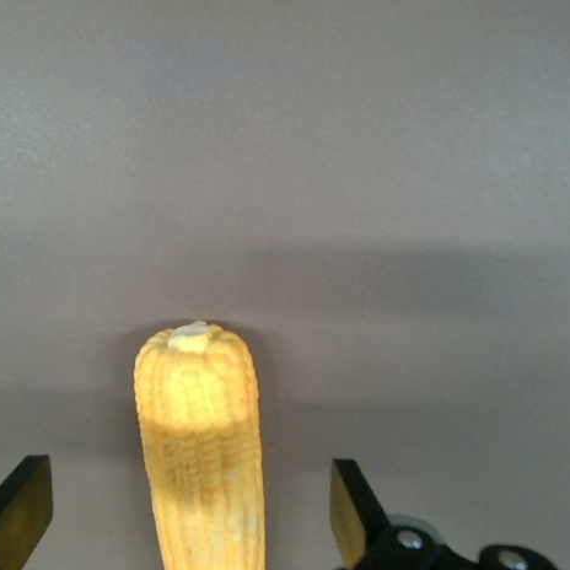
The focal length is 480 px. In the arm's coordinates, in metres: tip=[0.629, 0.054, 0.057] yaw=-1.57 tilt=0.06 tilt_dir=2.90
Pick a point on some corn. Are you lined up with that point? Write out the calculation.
Corn: at (194, 375)
Going straight down, the gripper lands at: (198, 445)
Gap right in the image: about -0.001 m
Gap up in the image: about 0.028 m
Image right, in the arm's axes = (cos(yaw), sin(yaw)) = (cos(-1.57), sin(-1.57)) = (0.001, -1.000)
Image up, in the arm's axes = (-sin(yaw), cos(yaw)) = (1.000, 0.001)
Move = gap right * image right + gap up * image up = -0.001 * (0.001, -1.000) + 0.028 * (1.000, 0.001) = (0.028, 0.001) m
Target = tip + move = (0.629, 0.054) + (0.028, 0.001) = (0.657, 0.055) m
Distance to move = sqrt(0.028^2 + 0.001^2) = 0.028 m
Lined up (within 0.02 m)? 0.028 >= 0.02, so no
